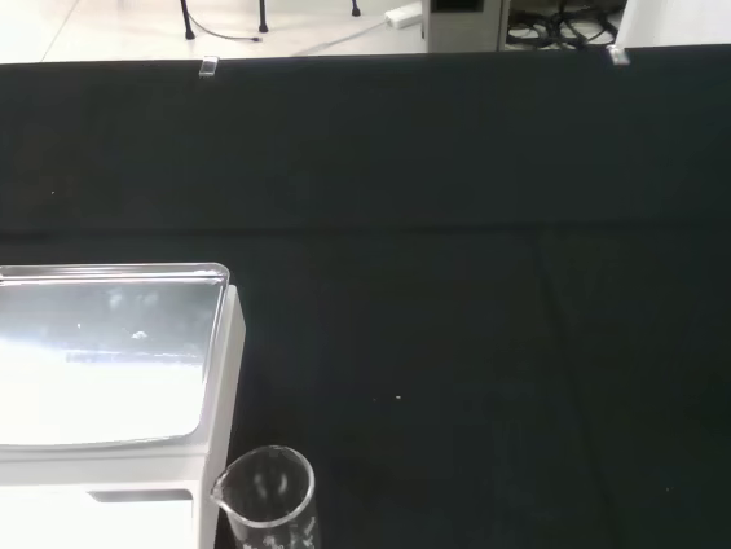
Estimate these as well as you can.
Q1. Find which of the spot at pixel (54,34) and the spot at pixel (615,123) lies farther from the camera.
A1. the spot at pixel (54,34)

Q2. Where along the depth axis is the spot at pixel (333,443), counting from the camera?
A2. 21.9 in

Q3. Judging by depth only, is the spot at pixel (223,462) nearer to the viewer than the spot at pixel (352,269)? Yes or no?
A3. yes

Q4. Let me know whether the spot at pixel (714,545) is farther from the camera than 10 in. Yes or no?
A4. yes

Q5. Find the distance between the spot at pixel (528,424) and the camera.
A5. 22.2 in

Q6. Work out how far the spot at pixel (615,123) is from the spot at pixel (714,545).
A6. 19.2 in

